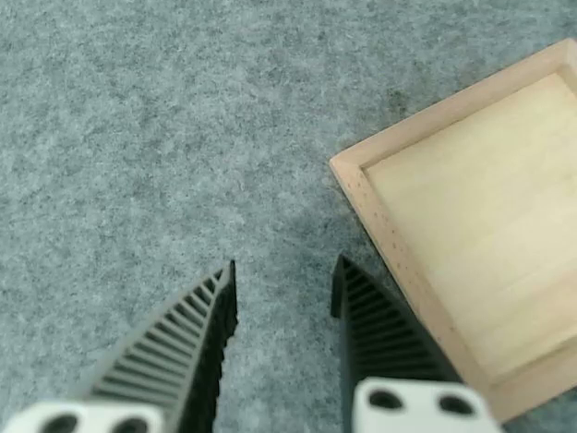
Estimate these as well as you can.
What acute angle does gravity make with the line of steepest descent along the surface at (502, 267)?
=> 89°.
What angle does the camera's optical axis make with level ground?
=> 75°.
